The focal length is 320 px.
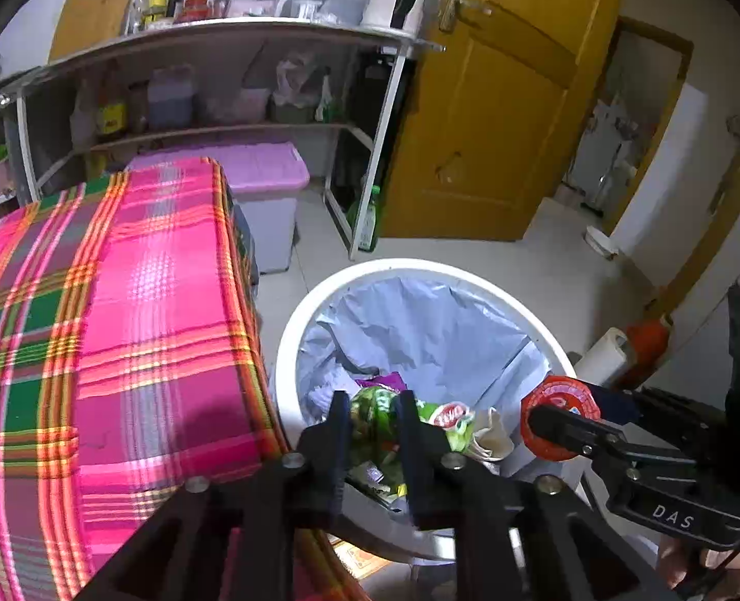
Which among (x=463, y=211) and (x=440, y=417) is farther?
(x=463, y=211)

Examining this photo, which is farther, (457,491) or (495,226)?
(495,226)

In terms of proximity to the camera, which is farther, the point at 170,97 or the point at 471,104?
the point at 471,104

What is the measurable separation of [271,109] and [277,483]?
1086mm

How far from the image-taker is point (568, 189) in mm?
2370

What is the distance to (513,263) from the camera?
1.32m

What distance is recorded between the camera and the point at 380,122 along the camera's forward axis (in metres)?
0.74

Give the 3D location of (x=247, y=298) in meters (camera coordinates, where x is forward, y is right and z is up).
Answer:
(0.214, -0.087, 0.002)

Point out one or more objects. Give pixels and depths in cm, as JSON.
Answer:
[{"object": "tabletop", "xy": [122, 318], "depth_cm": 14.6}, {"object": "crumpled green snack wrapper", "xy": [380, 416], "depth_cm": 12.0}]

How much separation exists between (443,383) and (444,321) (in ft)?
0.23

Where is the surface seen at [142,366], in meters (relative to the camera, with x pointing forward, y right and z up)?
(0.131, -0.119, -0.032)

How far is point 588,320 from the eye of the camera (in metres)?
1.18

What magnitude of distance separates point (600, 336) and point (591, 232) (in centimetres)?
113.1

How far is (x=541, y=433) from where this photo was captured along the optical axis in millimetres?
134

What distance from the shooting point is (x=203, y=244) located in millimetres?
206

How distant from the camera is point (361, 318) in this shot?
284 mm

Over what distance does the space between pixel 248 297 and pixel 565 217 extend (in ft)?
8.55

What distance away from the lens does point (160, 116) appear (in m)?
0.70
